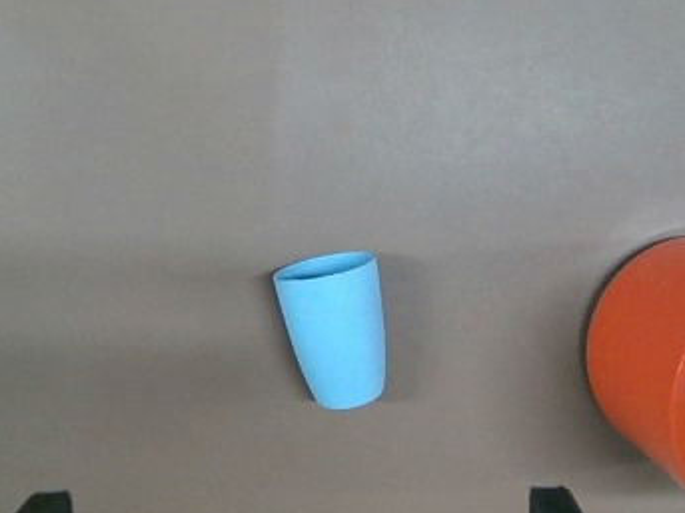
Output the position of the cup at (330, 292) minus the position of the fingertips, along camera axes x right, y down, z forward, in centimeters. (-0.6, -0.9, 39.0)
